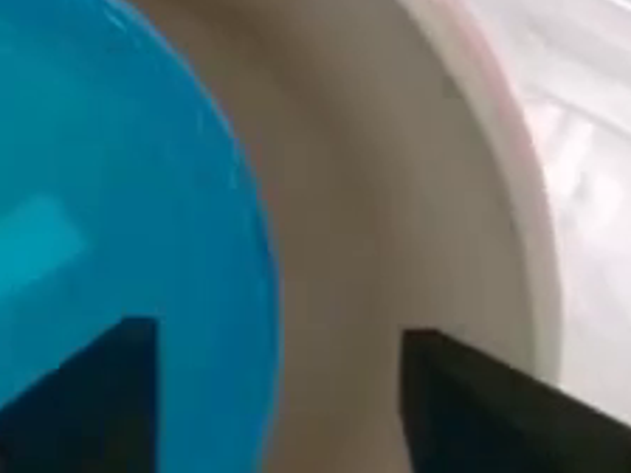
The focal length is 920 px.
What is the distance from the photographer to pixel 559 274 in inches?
9.46

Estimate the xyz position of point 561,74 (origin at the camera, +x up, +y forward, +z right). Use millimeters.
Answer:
(40, 231, 59)

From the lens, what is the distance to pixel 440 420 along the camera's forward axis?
9.3 centimetres

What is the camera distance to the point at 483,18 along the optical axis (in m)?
0.225

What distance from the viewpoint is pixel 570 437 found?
0.253 feet

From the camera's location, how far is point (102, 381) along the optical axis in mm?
84

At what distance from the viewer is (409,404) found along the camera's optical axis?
10.3cm

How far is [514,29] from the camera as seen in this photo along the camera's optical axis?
227 mm

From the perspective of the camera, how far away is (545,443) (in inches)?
2.97

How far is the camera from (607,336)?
0.245m
